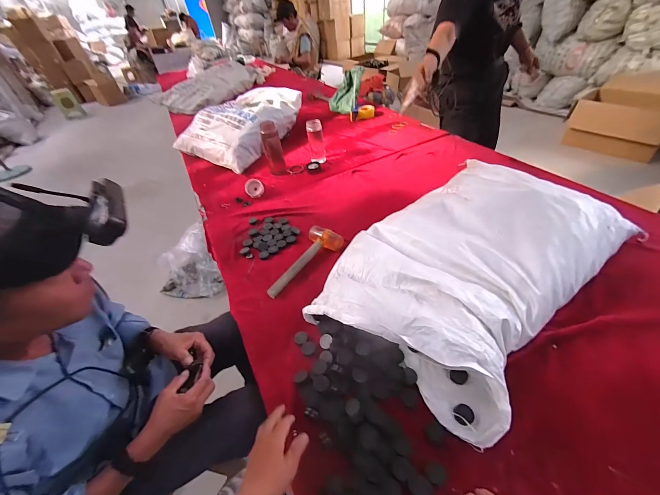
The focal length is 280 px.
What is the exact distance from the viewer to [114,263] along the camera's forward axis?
5.596ft

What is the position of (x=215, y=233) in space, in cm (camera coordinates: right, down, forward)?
(-42.0, -5.1, 103.3)

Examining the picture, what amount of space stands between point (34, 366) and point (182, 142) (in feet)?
4.437

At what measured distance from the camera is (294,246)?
928 mm

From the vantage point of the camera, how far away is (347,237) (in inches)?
38.29

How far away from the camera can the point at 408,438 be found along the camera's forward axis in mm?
506

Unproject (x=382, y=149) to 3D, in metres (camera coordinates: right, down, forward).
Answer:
(0.256, -0.478, 1.363)

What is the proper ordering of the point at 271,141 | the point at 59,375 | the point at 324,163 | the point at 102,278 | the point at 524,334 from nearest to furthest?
the point at 59,375
the point at 524,334
the point at 271,141
the point at 324,163
the point at 102,278

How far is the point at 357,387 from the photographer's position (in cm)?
56.1

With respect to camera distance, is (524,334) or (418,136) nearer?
(524,334)

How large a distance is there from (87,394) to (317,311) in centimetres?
46.9

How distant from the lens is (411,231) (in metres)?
0.809

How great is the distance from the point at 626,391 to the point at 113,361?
1084 mm

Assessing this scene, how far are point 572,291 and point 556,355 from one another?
14.7 centimetres

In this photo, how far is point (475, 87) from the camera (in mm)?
1342

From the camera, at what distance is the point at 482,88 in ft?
4.400

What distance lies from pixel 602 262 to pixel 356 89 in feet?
4.789

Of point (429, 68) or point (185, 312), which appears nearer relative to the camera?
point (429, 68)

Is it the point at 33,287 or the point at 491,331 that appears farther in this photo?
the point at 491,331

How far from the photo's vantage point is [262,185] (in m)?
1.174

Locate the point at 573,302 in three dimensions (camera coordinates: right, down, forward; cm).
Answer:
(57.4, 12.9, 66.3)

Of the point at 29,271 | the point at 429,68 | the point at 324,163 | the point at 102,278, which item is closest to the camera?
the point at 29,271

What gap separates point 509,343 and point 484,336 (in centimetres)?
8.3
